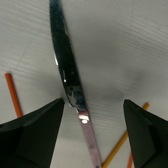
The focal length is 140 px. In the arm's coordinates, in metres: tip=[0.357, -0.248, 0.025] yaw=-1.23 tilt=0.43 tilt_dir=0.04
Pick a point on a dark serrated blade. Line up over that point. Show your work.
Dark serrated blade: at (63, 59)
Spot straight below the gripper: (92, 99)
Error right in the picture: about -0.027 m
Error up in the picture: about 0.047 m
Picture right, in the arm's axes = (cos(yaw), sin(yaw)) = (cos(-1.23), sin(-1.23)) = (0.334, -0.942)
Picture up, in the arm's axes = (-sin(yaw), cos(yaw)) = (0.942, 0.334)
Move = error right * picture right + error up * picture up = -0.027 * (0.334, -0.942) + 0.047 * (0.942, 0.334) = (0.035, 0.041) m
New position = tip + move = (0.357, -0.248) + (0.035, 0.041) = (0.392, -0.207) m
Distance to move = sqrt(0.035^2 + 0.041^2) = 0.054 m
Lined up already (within 0.02 m)? 0.054 >= 0.02, so no
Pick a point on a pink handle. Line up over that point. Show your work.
Pink handle: at (90, 141)
Spot straight below the gripper: (92, 99)
Error right in the picture: about -0.005 m
Error up in the picture: about -0.067 m
Picture right, in the arm's axes = (cos(yaw), sin(yaw)) = (cos(-1.23), sin(-1.23)) = (0.334, -0.942)
Picture up, in the arm's axes = (-sin(yaw), cos(yaw)) = (0.942, 0.334)
Move = error right * picture right + error up * picture up = -0.005 * (0.334, -0.942) + (-0.067) * (0.942, 0.334) = (-0.065, -0.018) m
New position = tip + move = (0.357, -0.248) + (-0.065, -0.018) = (0.292, -0.266) m
Distance to move = sqrt((-0.065)^2 + (-0.018)^2) = 0.067 m
Lined up already (within 0.02 m)? 0.067 >= 0.02, so no
